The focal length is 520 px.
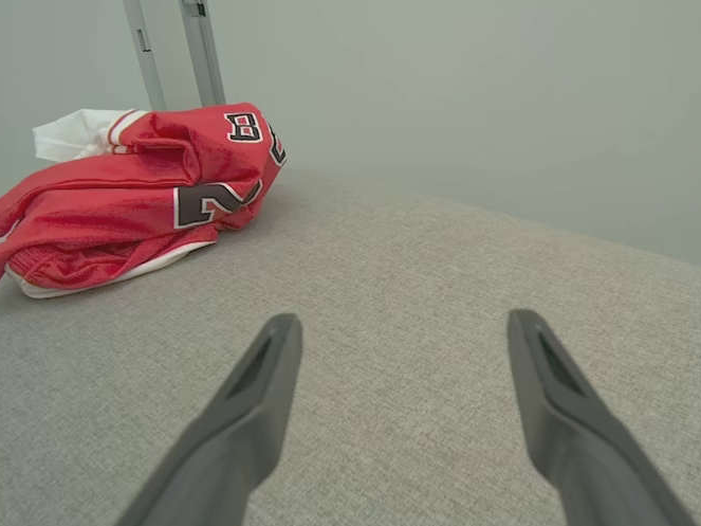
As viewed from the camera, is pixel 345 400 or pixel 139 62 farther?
pixel 139 62

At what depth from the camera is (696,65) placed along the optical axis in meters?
0.538

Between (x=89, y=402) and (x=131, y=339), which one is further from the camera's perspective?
(x=131, y=339)

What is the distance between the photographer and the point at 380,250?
38.6 centimetres

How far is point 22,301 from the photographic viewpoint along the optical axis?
377mm

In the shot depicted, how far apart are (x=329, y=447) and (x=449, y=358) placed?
8.1 cm

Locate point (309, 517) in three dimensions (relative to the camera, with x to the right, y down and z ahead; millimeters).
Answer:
(-16, 101, 205)

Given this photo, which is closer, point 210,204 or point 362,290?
point 362,290

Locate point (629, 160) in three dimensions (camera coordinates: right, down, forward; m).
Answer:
(0.343, -0.126, 0.622)

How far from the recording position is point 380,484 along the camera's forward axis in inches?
8.36

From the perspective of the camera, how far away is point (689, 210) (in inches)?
23.61

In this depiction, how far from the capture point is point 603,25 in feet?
1.908

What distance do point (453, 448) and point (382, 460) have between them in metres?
0.031

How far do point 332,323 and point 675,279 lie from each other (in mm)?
231

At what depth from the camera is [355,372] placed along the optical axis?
271mm

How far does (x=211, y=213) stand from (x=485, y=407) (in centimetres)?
25.5

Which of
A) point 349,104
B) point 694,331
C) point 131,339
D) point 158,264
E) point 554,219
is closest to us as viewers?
point 694,331

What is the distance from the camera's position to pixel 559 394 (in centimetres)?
8.2

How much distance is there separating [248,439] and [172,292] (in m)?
0.300

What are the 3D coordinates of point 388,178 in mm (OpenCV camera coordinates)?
(66, -141, 881)

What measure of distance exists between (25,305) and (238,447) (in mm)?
359

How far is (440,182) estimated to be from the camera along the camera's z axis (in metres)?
0.815

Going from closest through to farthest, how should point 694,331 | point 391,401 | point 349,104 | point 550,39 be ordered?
point 391,401 → point 694,331 → point 550,39 → point 349,104
